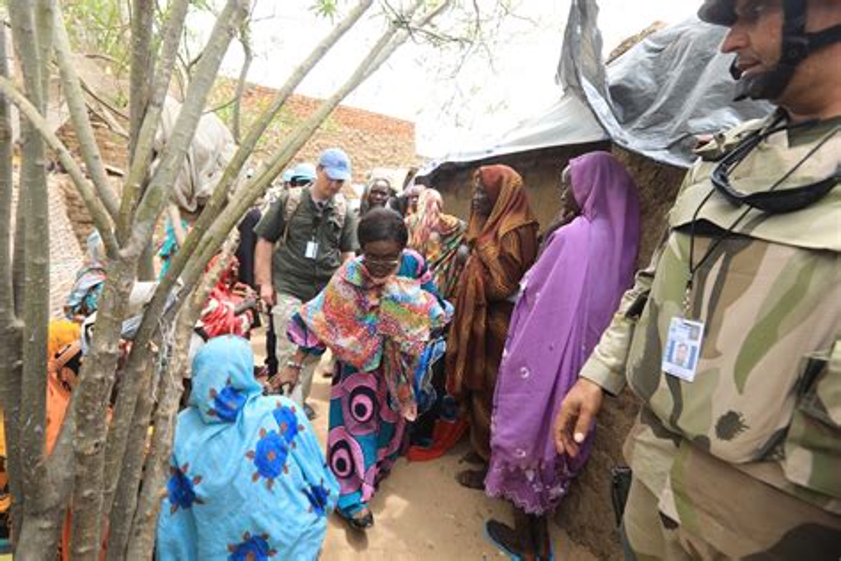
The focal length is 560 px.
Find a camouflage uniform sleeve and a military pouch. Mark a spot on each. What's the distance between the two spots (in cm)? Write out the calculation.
Camouflage uniform sleeve: at (621, 332), depth ≈ 120.5 cm
Military pouch: at (620, 490), depth ≈ 123.7 cm
Gap in the image plane ≈ 35.1 cm
Depth gap = 123.7 − 120.5 = 3.2 cm
Distance = √(gap in the image plane² + depth gap²) = √(35.1² + 3.2²) = 35.2 cm
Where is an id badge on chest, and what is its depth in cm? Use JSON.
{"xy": [683, 348], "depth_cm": 100.3}
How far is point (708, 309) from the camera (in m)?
0.980
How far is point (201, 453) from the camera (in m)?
1.315
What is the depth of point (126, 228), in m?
0.673
